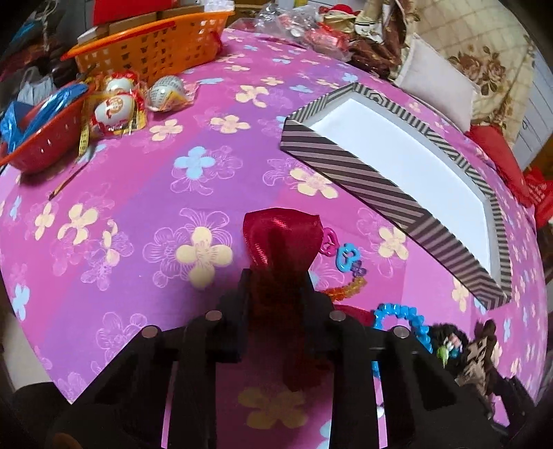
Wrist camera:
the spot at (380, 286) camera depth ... 145 mm.
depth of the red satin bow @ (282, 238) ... 110 mm.
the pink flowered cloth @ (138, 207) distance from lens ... 145 mm.
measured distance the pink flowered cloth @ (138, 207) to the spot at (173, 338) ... 118 mm.
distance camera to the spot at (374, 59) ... 549 mm.
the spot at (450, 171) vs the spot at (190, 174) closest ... The spot at (190, 174).
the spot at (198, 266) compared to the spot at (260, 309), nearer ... The spot at (260, 309).
